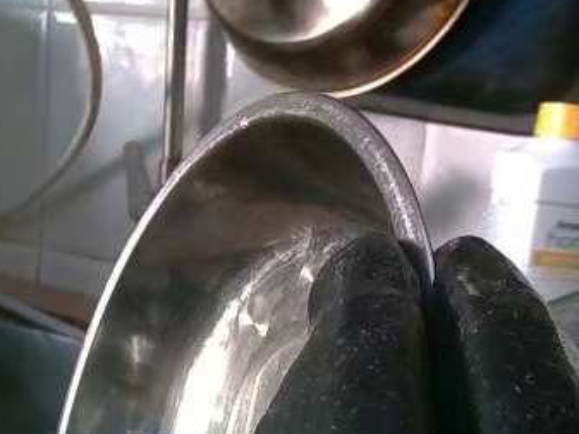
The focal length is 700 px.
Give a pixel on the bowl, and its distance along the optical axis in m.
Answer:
[203, 393], 0.201 m

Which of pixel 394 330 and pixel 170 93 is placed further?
pixel 170 93

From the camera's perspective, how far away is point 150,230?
19.7cm

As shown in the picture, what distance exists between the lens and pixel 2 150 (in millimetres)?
721

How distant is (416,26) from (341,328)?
1.435ft

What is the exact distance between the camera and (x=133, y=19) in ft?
2.121

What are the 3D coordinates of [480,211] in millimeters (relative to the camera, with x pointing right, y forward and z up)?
(151, 538, 4)

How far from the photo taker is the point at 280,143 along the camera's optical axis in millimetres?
165

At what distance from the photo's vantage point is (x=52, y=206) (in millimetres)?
704

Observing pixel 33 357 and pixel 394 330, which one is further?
pixel 33 357

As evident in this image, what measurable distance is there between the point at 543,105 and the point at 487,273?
1.326 ft

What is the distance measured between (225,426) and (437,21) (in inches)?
14.08

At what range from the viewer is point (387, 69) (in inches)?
19.61

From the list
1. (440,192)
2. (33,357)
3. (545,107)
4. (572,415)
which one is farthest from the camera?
(33,357)

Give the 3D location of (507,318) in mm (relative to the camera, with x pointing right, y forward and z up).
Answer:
(23, 72, -11)

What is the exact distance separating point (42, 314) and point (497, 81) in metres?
0.425

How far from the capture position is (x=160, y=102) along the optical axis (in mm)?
641

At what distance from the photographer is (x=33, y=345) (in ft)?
2.015
